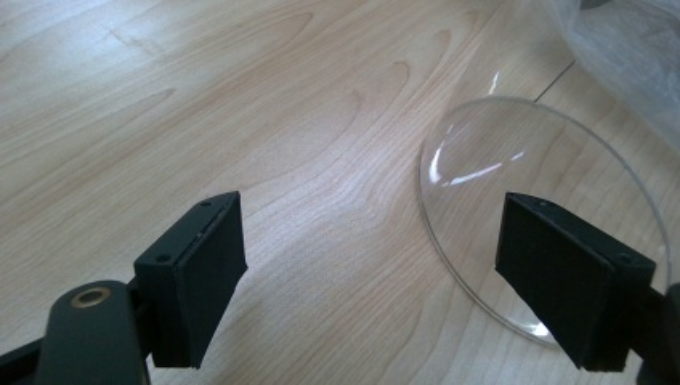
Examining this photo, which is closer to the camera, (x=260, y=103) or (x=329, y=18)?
(x=260, y=103)

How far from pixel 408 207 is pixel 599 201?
114mm

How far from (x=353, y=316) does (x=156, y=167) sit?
0.342 feet

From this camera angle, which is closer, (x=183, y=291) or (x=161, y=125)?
(x=183, y=291)

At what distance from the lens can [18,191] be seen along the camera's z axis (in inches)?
5.27

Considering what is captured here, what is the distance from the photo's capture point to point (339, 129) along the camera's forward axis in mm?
178

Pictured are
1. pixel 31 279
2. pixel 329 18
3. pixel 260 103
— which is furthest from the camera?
pixel 329 18

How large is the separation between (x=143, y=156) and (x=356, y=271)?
0.343ft

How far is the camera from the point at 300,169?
0.535 feet

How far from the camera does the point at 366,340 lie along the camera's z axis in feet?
0.443

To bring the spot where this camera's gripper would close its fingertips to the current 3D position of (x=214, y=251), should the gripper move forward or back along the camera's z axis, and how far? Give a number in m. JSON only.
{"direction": "back", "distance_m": 0.036}

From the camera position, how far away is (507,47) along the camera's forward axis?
0.237 m

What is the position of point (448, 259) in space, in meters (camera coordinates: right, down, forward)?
(0.048, 0.030, 0.155)

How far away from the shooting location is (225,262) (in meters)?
0.083

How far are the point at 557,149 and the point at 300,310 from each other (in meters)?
0.172

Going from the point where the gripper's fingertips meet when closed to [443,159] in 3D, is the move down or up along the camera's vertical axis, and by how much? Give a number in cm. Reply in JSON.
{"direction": "up", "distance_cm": 2.5}

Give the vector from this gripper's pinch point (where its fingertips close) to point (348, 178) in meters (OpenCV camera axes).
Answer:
(-0.005, -0.014, 0.052)

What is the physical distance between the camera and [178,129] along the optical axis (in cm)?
16.0

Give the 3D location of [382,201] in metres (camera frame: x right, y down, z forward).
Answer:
(0.020, 0.004, 0.164)

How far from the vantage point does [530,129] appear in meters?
0.205

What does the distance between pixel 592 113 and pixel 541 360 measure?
16.5 centimetres

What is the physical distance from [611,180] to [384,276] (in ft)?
0.505

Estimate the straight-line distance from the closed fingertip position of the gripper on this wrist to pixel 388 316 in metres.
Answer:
0.052

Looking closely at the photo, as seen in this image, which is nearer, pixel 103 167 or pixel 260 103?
pixel 103 167

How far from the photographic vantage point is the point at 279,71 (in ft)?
0.615

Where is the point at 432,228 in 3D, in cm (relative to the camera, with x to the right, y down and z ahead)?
(4.3, 1.7, 16.1)

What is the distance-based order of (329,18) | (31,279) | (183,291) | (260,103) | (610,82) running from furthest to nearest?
(610,82) → (329,18) → (260,103) → (31,279) → (183,291)
